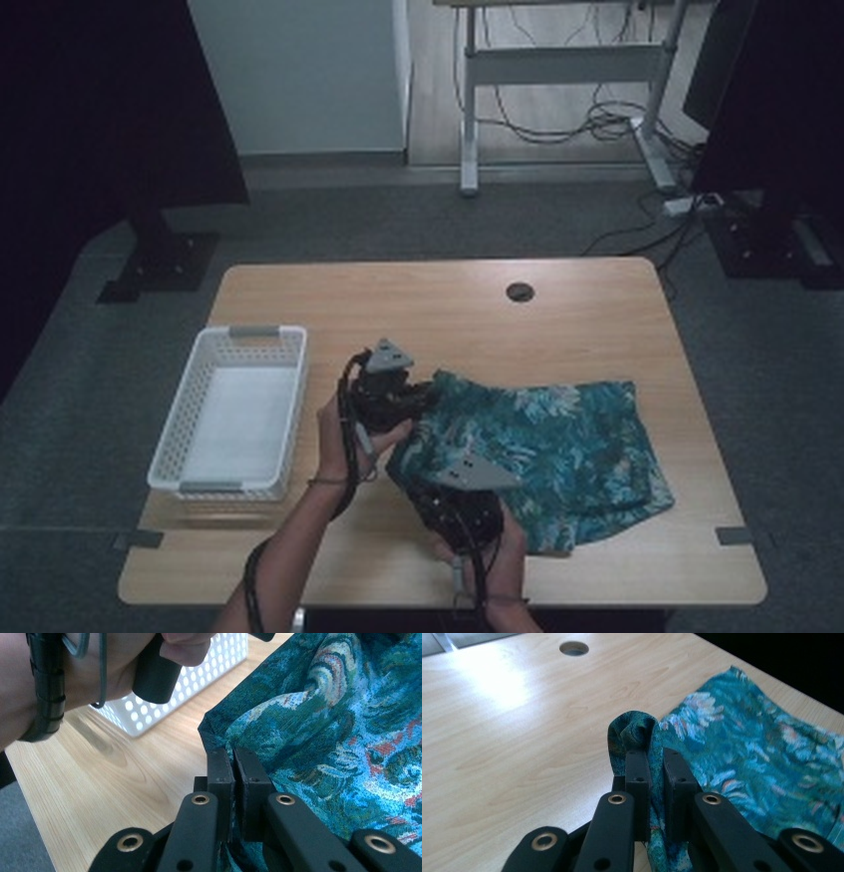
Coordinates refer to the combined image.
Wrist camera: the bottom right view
Tell me the distance between the camera and the fabric seen at x=634, y=730. (in cm) Roughly is fine. 10 cm
Tell me the distance between the camera and pixel x=688, y=777. (in cm) Roughly is fine. 8 cm
Tell me the distance between the camera and pixel x=785, y=780. (in cm) Roughly is fine. 24 cm
Tell me the distance between the camera and pixel x=508, y=682. (in cm) Roughly is fine. 30 cm
Tell me the distance between the camera and pixel x=800, y=701. (in cm) Roughly is fine. 36 cm
Tell me the distance between the camera and pixel x=700, y=662. (in cm) Roughly is fine. 40 cm
which one is more distant pixel x=625, y=654 or pixel x=711, y=798 Pixel x=625, y=654
Report the point-to-point distance between the fabric seen at x=634, y=730 and pixel x=688, y=777. (in cm) Roughly is fine. 4 cm
